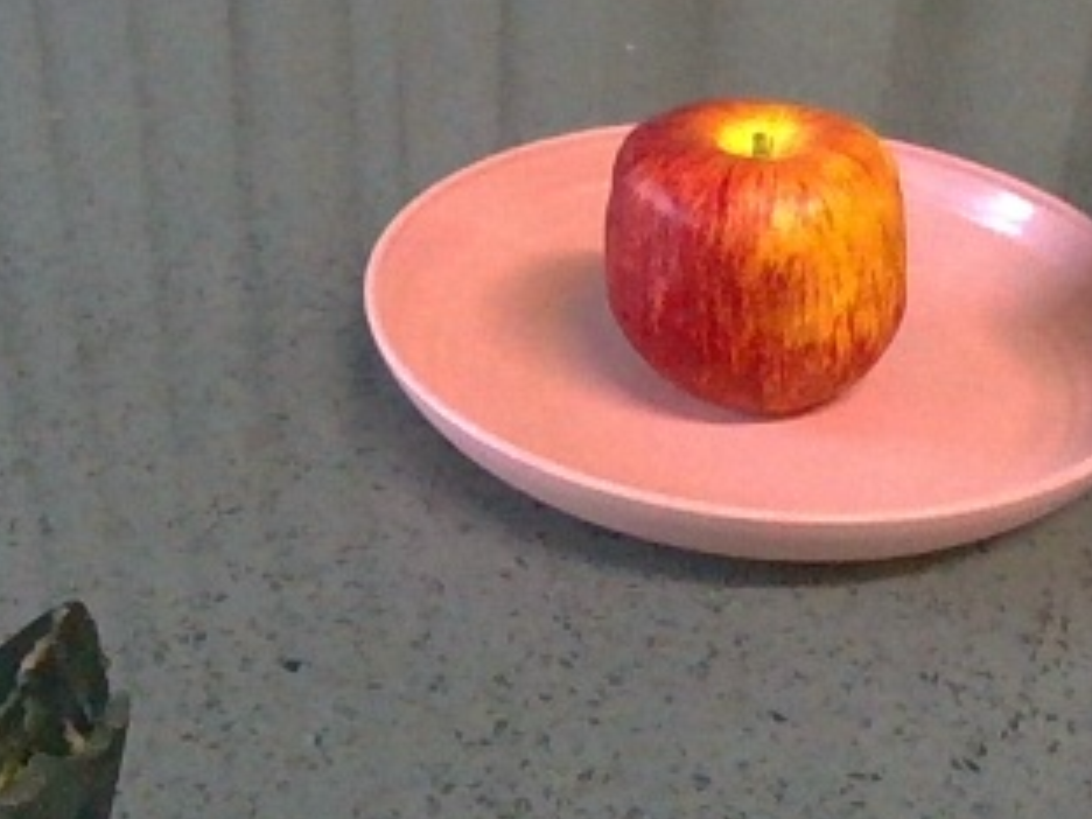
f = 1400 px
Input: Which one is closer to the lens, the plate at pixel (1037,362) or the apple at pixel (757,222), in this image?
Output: apple
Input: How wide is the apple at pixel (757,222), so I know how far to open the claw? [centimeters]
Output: 6.7
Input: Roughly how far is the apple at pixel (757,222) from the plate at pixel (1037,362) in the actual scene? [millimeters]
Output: 100
